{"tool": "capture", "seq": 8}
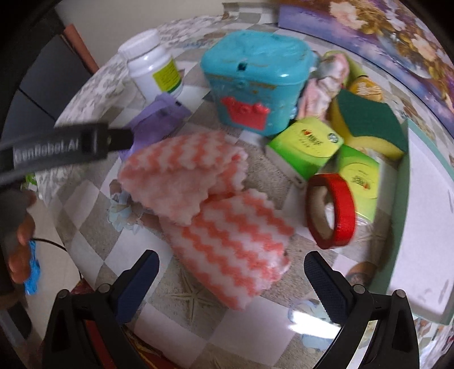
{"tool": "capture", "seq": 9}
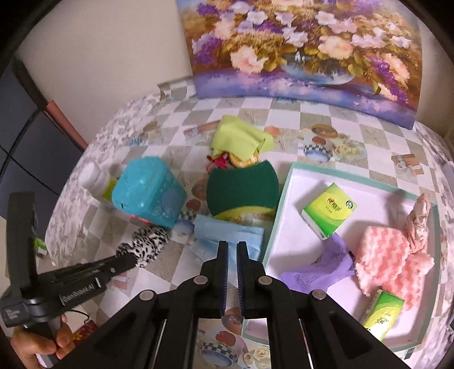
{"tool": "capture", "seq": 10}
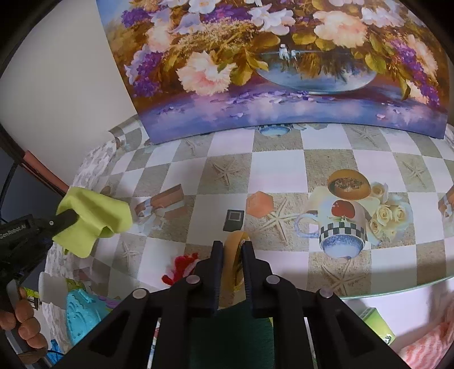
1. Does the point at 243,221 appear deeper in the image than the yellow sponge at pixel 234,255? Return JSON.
{"value": true}
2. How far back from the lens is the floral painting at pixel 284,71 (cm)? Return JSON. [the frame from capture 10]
{"value_cm": 17.3}
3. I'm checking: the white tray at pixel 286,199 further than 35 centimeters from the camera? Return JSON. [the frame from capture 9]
{"value": false}
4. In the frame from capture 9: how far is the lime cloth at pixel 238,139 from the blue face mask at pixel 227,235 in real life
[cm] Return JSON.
{"value_cm": 15.1}
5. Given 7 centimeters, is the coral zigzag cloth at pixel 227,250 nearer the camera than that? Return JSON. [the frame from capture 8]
{"value": false}
